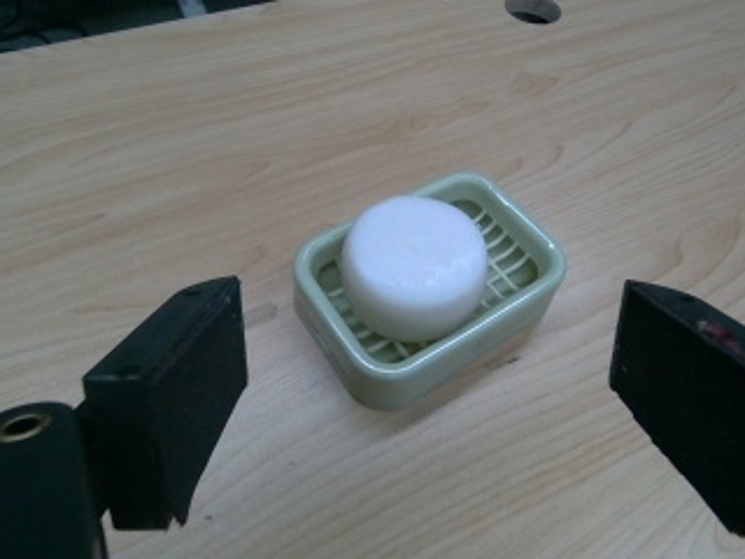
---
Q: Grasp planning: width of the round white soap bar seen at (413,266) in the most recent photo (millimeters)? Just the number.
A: 63
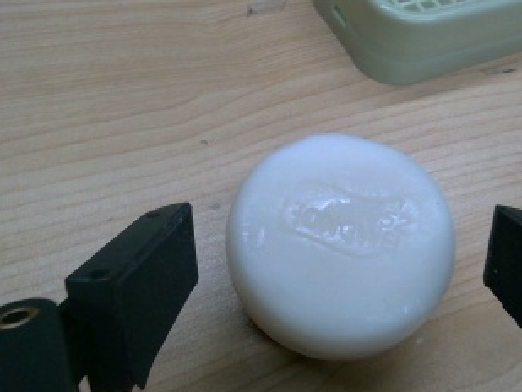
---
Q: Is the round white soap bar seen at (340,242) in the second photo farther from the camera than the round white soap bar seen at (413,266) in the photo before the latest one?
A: no
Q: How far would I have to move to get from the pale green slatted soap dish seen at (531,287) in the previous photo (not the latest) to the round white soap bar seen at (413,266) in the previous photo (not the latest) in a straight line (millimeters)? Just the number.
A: 63
